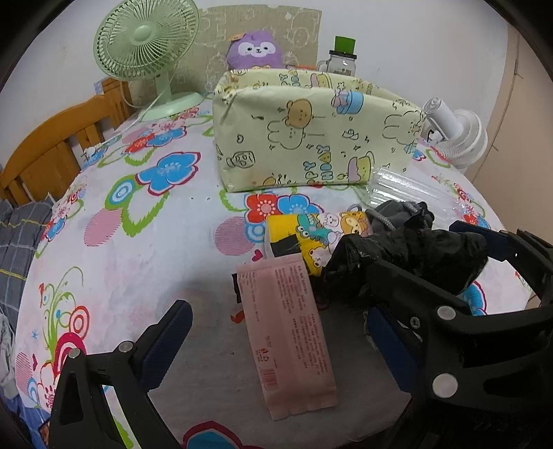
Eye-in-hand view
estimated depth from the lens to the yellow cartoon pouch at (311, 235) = 5 in
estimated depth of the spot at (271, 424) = 3 in
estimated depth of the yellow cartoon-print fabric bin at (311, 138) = 6 in
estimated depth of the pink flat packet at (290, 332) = 4 in
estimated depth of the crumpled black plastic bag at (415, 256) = 4 in
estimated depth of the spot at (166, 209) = 7 in
